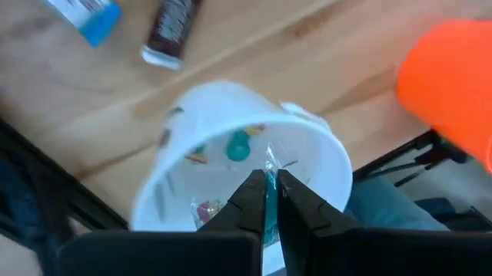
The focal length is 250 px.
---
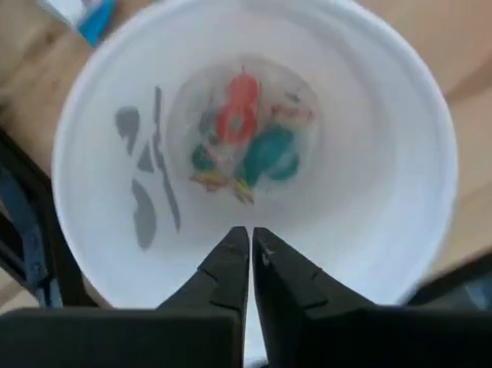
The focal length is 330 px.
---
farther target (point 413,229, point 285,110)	point 285,110
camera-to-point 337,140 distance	21 cm
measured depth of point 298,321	6 cm
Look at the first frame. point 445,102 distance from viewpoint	24 cm
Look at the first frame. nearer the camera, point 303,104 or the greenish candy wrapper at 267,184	the greenish candy wrapper at 267,184
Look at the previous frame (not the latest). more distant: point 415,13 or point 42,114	point 415,13
